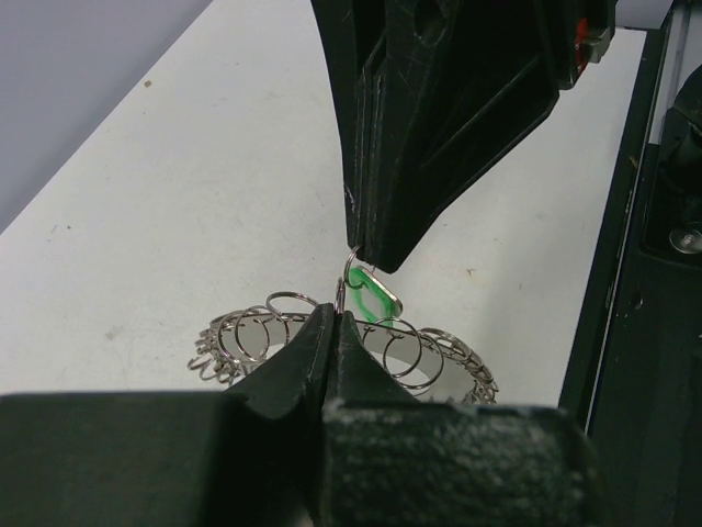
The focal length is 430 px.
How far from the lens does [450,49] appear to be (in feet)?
0.342

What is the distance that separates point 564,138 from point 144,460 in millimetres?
564

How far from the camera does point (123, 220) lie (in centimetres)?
54.8

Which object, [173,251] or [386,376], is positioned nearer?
[386,376]

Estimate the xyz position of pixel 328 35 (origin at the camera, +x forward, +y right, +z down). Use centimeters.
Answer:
(12.4, -0.6, -6.7)

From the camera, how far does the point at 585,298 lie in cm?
40.7

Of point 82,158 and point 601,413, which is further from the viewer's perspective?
point 82,158

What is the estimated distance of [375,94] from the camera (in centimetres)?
12.0

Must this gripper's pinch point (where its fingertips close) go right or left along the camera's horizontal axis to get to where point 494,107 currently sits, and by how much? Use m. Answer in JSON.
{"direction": "right", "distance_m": 0.048}

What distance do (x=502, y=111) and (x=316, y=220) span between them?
0.379 metres

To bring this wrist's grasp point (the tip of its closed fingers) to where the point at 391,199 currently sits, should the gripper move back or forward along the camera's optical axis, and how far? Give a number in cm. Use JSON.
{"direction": "back", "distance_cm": 1.9}

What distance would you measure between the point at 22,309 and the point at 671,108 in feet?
2.602

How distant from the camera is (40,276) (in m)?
0.525

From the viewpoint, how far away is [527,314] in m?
0.407

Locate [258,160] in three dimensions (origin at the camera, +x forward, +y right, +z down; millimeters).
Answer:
(561, -118, -140)

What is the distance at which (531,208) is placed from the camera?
1.516 ft

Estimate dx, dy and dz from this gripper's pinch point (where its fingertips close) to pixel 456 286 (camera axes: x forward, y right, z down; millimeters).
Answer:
(283, 113, 0)

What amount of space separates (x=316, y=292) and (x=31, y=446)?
42.3 cm

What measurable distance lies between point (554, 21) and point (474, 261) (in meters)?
0.343

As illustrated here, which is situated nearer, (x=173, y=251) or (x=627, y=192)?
(x=627, y=192)

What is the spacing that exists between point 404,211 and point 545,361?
0.311m

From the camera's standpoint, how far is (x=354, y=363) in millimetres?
94

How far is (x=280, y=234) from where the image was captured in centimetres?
49.8

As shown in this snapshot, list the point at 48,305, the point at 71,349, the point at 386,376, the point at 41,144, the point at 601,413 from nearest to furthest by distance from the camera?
the point at 386,376 → the point at 601,413 → the point at 71,349 → the point at 48,305 → the point at 41,144

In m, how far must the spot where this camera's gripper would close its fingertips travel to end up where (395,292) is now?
0.294

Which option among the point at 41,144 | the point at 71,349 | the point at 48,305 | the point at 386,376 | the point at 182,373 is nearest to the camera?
the point at 386,376

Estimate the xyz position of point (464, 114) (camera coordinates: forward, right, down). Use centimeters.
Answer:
(12.3, 3.3, -4.4)
